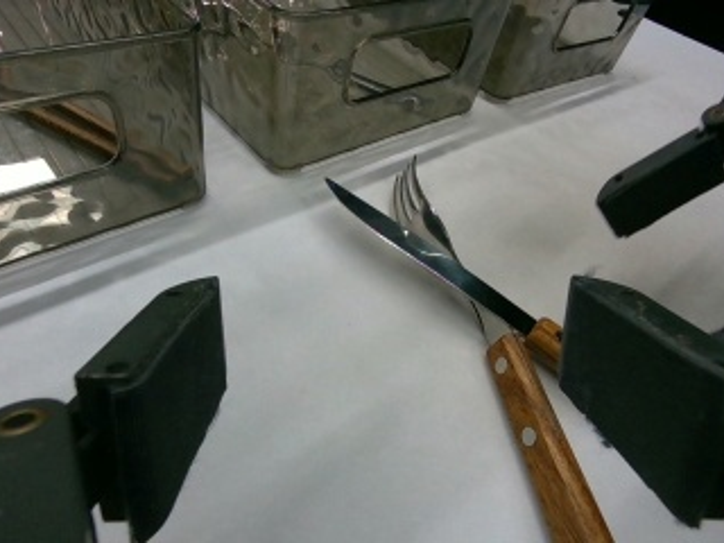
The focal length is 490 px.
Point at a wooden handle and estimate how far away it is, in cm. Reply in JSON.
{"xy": [569, 507], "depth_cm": 14.0}
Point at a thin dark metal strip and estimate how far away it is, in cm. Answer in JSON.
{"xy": [410, 243], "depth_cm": 20.1}
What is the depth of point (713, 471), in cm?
6.8
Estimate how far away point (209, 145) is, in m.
0.249
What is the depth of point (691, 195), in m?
0.176
